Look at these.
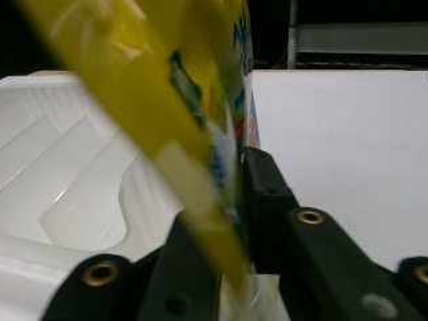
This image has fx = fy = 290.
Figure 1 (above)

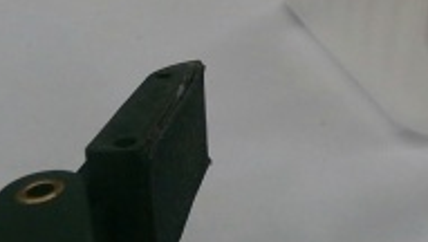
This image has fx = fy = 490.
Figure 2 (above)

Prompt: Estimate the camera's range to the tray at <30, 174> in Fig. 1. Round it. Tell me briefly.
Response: 30 cm, roughly.

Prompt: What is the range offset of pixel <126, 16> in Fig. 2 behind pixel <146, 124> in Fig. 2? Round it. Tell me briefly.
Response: Around 20 cm, I think.

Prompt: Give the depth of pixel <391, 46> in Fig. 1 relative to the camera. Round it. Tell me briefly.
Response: Around 144 cm.

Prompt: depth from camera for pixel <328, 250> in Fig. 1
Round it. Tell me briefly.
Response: Approximately 6 cm.

